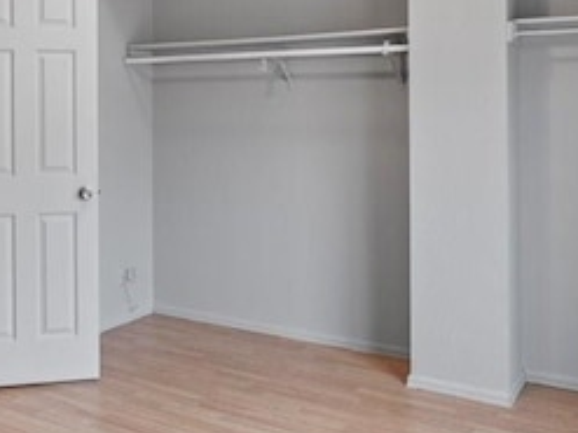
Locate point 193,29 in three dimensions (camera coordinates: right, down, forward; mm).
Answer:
(-606, -1193, 4917)

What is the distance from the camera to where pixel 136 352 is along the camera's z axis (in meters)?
4.48

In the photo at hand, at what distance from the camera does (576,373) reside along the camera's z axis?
427 cm

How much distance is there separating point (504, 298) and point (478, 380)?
0.41 metres

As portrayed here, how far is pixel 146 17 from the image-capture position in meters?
5.01

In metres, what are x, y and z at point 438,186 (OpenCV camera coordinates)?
(0.69, -0.16, 4.02)

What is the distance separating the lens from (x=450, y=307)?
4076 millimetres

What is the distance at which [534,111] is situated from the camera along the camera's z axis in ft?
13.6

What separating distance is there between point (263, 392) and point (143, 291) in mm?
1494

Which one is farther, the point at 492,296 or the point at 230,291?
the point at 230,291

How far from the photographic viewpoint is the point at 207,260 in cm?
508

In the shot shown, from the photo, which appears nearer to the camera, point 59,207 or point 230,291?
point 59,207

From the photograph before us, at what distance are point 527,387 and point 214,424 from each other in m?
1.62

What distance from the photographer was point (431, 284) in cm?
411

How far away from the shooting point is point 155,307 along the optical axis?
208 inches

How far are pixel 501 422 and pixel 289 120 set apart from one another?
6.29 ft

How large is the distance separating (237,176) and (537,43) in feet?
5.98

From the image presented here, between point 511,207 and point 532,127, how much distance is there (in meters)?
0.48

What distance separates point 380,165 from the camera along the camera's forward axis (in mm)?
4571

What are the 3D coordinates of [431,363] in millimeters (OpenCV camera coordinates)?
(644, 684, 4146)

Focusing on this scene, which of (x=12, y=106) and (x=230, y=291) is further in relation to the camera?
(x=230, y=291)
